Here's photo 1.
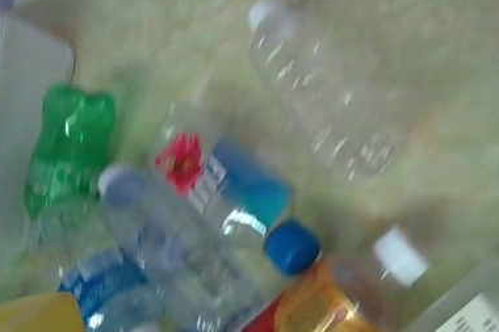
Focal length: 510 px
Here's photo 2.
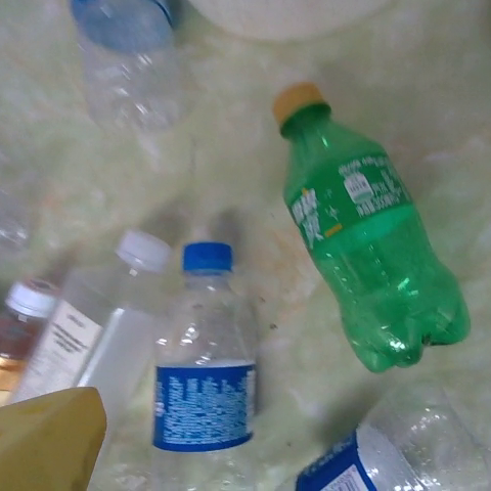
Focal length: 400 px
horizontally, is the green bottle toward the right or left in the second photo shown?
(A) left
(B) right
(B)
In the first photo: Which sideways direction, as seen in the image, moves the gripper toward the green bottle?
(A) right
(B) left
(B)
